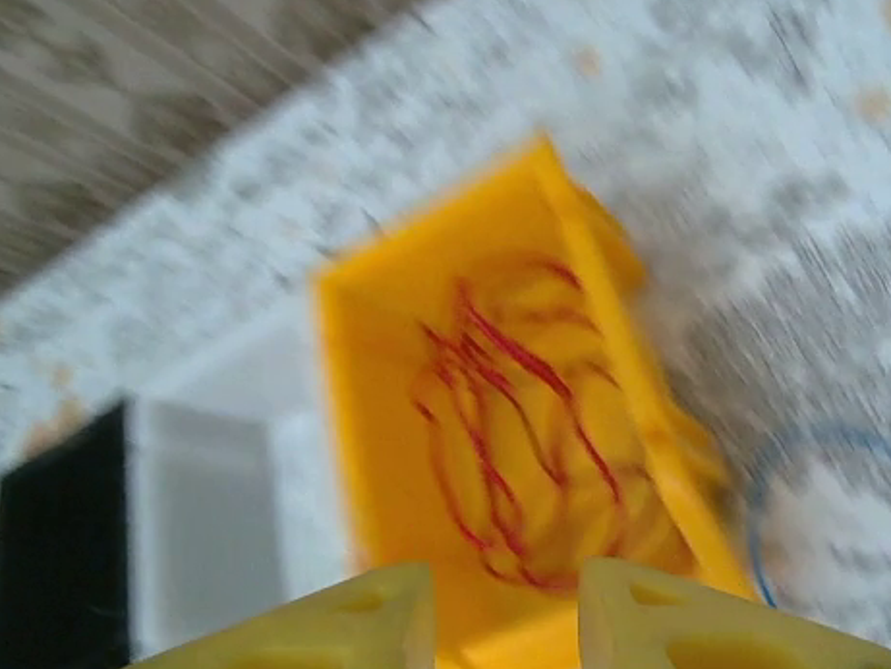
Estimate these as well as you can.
Measured along the approach axis, the fingertips are short of the yellow bin near [352, 426] by 17.2 centimeters.
In the photo, the yellow bin near [352, 426] is found to the left of the gripper.
